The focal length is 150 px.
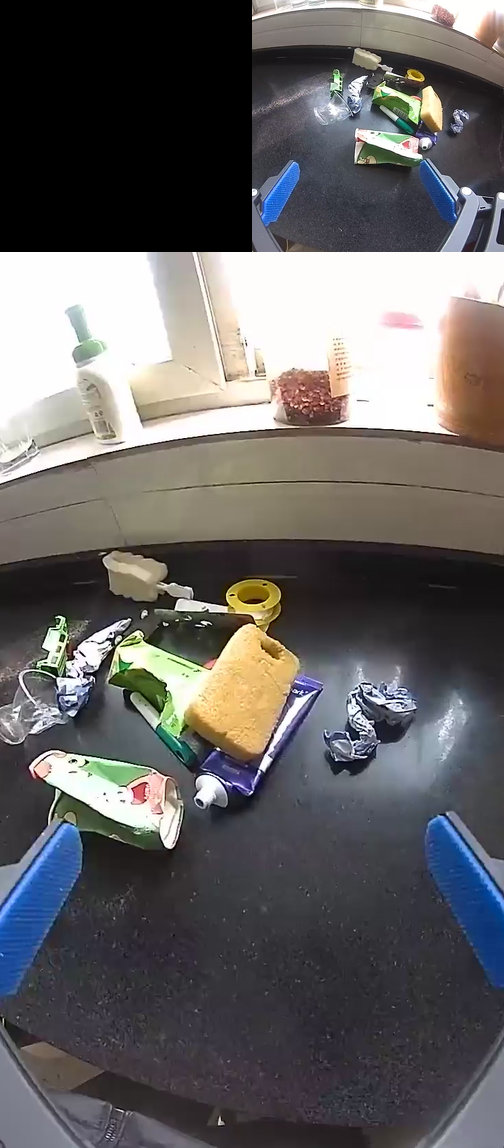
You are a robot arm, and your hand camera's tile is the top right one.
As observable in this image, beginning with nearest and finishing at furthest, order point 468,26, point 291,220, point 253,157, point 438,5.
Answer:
point 291,220, point 253,157, point 438,5, point 468,26

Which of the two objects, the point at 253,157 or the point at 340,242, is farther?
the point at 253,157

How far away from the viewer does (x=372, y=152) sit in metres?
0.279

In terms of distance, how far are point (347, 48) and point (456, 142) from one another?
412 mm

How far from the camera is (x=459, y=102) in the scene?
42.0 centimetres

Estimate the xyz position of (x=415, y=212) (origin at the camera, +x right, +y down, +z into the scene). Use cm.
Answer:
(8.1, 17.4, 25.7)

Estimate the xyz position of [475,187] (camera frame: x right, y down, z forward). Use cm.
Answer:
(25.2, 15.7, 29.5)

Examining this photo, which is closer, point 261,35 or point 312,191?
point 312,191

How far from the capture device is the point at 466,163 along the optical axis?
324 mm

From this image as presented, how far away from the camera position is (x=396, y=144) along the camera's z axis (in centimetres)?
28.3

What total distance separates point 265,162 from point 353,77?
318 mm

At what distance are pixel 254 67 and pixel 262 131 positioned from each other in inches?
12.25

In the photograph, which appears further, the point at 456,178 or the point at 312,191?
the point at 456,178

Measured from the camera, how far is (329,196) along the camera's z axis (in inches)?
9.83

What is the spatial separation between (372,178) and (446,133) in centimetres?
21.7

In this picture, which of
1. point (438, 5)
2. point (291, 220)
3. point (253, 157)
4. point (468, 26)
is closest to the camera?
point (291, 220)

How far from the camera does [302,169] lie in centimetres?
26.4

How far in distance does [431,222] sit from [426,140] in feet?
0.589

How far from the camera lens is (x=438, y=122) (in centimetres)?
30.5

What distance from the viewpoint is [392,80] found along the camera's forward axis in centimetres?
39.3

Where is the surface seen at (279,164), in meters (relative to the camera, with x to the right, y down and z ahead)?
(-0.204, 0.085, 0.256)

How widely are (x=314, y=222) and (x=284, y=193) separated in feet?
0.671

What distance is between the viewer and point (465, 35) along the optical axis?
1.086ft
